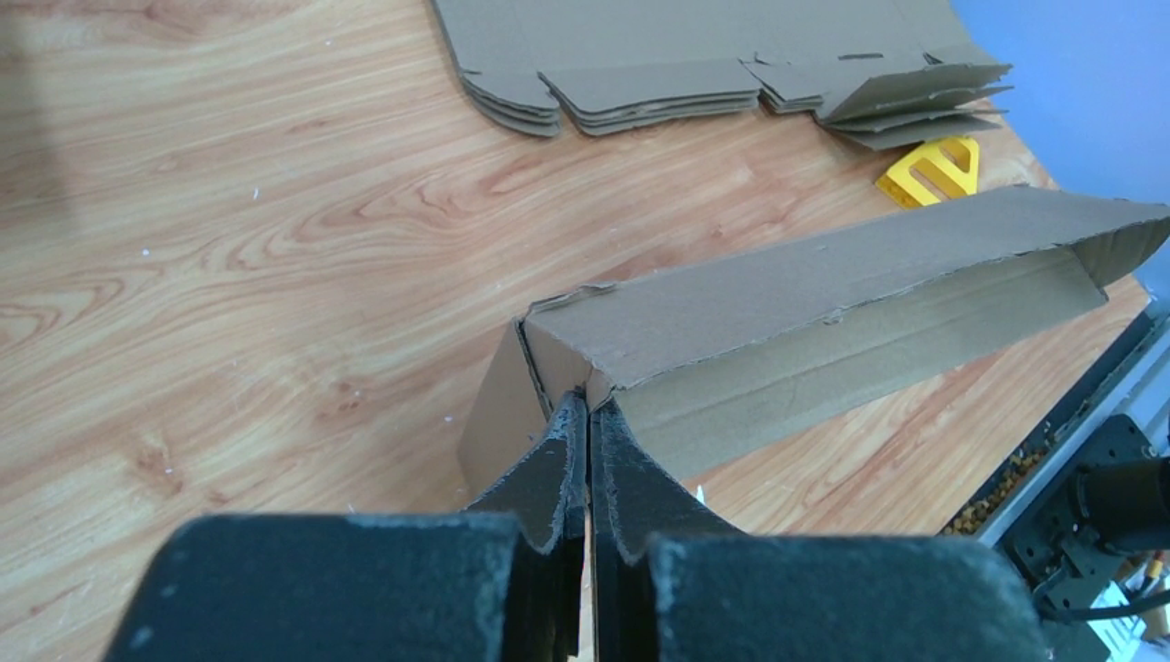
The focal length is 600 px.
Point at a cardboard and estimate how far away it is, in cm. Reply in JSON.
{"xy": [737, 345], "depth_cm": 14.6}
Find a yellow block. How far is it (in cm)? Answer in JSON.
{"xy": [948, 171], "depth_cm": 53.1}
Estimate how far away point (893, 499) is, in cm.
40.9
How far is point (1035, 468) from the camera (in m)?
0.465
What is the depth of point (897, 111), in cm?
51.3
